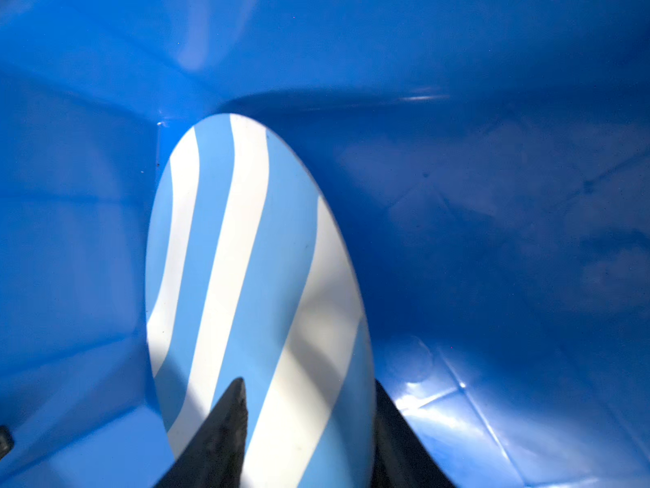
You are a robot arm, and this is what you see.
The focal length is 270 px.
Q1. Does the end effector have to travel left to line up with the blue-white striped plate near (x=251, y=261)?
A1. yes

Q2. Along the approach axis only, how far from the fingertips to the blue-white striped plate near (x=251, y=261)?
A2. Approximately 5.2 cm.

